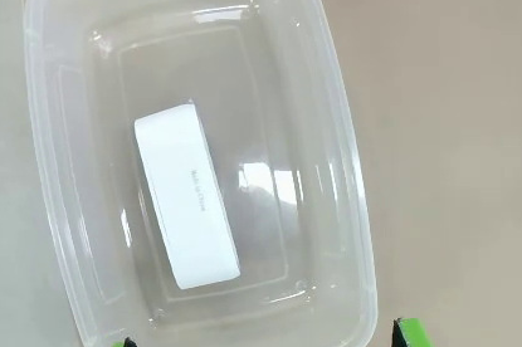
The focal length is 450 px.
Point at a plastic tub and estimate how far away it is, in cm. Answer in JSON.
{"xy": [204, 15], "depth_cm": 38.9}
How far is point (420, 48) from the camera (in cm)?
40.0
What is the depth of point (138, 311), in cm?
39.9
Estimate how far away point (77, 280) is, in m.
0.308
